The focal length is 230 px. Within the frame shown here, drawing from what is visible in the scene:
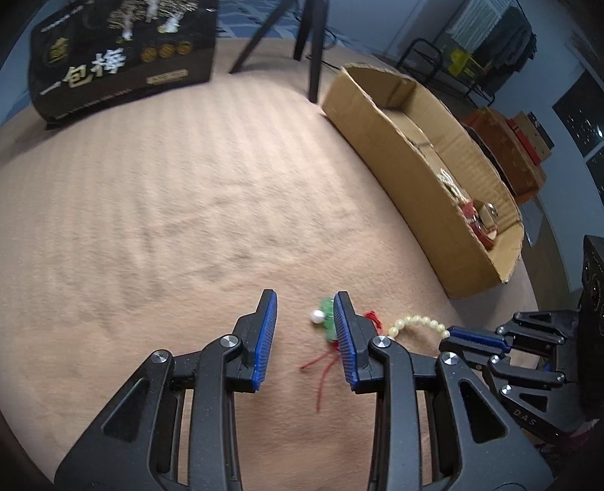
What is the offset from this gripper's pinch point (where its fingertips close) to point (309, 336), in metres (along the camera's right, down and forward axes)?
(0.005, 0.029, 0.012)

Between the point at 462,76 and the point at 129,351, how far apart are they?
247.3 cm

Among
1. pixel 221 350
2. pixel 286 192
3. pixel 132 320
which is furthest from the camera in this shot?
pixel 286 192

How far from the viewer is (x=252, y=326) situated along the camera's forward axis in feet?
0.292

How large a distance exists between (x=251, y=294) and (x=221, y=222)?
0.181ft

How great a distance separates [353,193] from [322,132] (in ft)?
0.265

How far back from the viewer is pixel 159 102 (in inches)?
7.31

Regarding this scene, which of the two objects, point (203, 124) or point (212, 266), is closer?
point (212, 266)

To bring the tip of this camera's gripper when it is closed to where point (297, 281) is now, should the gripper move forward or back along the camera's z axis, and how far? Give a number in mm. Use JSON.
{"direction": "forward", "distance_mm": 25}

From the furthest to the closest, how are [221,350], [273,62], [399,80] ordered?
[273,62], [399,80], [221,350]

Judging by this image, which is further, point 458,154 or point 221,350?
point 458,154

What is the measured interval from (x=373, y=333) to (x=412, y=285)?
0.383 ft

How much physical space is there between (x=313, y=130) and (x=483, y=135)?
5.236 feet

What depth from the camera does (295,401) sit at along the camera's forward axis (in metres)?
0.122

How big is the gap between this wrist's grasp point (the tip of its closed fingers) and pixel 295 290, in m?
0.023

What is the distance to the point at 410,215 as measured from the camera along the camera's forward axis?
7.80 inches

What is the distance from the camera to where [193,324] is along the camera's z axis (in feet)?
0.408

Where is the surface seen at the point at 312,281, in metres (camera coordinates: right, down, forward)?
(0.007, 0.030, 0.159)

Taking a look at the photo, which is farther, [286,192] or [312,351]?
[286,192]

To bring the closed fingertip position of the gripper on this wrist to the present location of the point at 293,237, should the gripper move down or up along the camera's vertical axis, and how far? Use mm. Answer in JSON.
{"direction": "up", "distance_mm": 35}

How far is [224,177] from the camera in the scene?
172 mm

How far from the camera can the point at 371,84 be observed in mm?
236

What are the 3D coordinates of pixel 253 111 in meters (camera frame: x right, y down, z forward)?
(-0.052, -0.132, 0.214)

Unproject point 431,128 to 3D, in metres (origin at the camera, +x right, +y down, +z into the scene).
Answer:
(0.190, -0.162, 0.279)

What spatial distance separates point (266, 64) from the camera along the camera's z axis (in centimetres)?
27.1

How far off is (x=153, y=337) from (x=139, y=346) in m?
0.013

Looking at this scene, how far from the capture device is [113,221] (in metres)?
0.129
